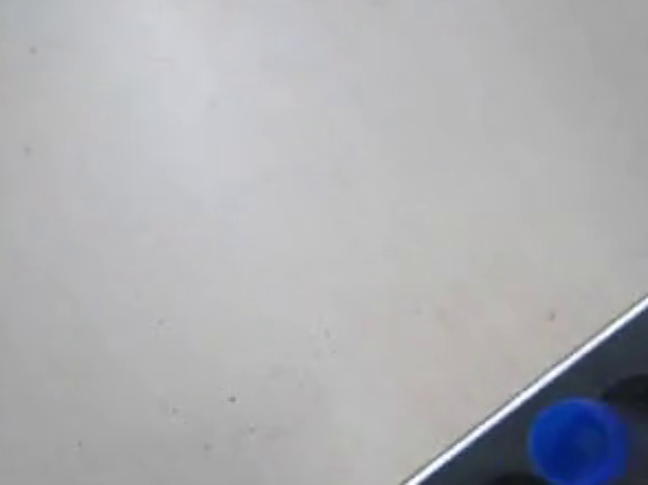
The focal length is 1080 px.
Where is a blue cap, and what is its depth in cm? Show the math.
Position in the image: (576, 435)
Edge pixels: (530, 445), (627, 445)
Size in pixels = 627 - 530 = 97 px
Physical size ≈ 1.2 cm
Depth = focal length · physical size / size in pixels = 1080 · 1.2 / 97 = 13.4 cm
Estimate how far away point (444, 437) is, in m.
0.26
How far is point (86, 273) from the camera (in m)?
0.29
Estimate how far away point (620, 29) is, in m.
0.28
